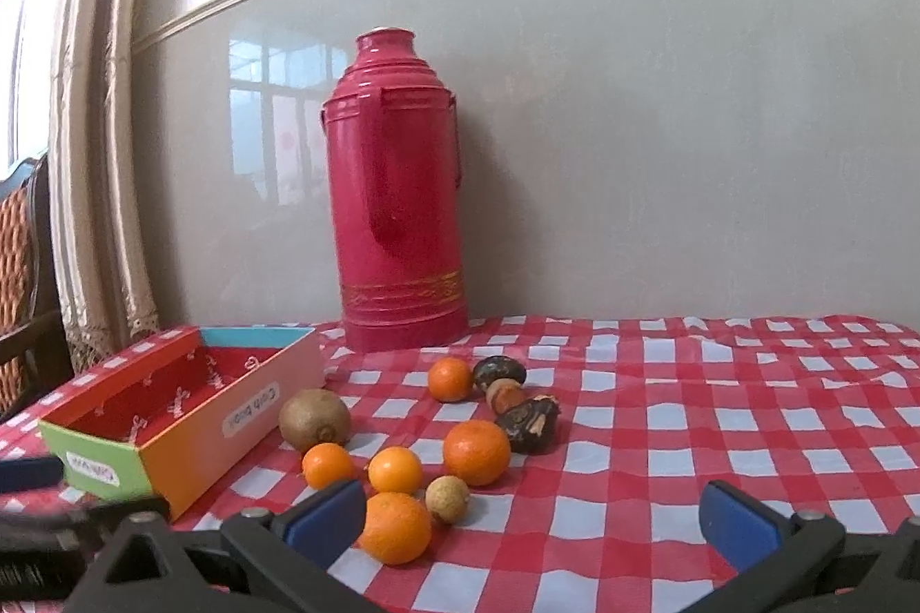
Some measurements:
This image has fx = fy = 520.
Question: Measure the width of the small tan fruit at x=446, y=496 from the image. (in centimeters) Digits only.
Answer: 2.4

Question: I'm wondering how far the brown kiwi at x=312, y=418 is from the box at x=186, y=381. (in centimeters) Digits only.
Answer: 24.9

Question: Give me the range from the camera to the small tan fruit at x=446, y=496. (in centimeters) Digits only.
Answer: 27.8

